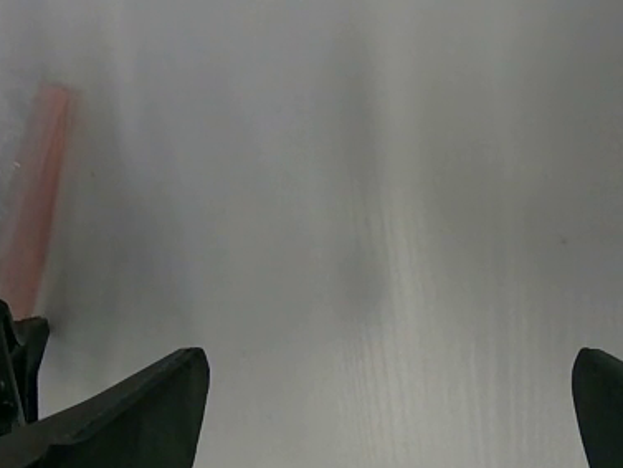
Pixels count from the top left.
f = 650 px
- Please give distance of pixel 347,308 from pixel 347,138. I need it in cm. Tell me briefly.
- roughly 7.0 cm
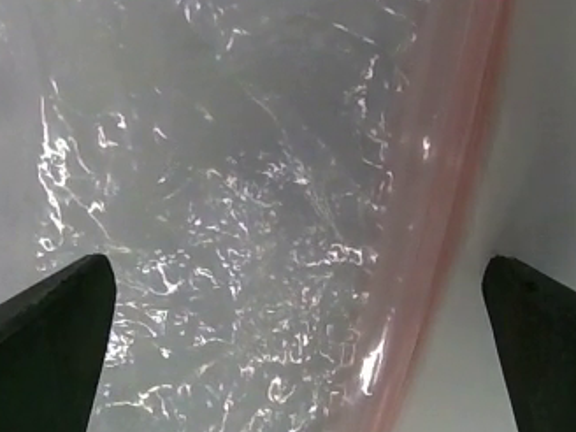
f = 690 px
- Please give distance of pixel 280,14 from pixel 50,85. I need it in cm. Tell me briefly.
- roughly 7.6 cm
